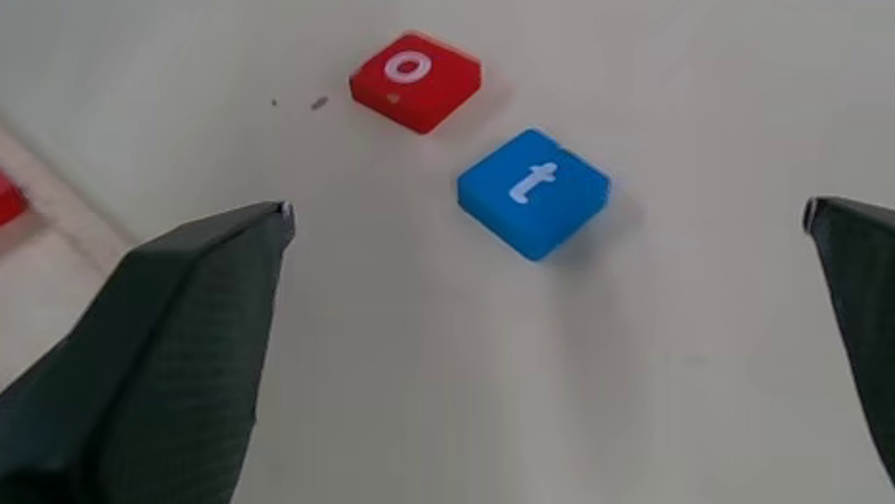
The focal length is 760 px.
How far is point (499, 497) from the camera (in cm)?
15.6
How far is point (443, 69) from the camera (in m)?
0.25
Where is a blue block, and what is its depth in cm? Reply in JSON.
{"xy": [531, 192], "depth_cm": 20.6}
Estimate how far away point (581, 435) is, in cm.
16.5
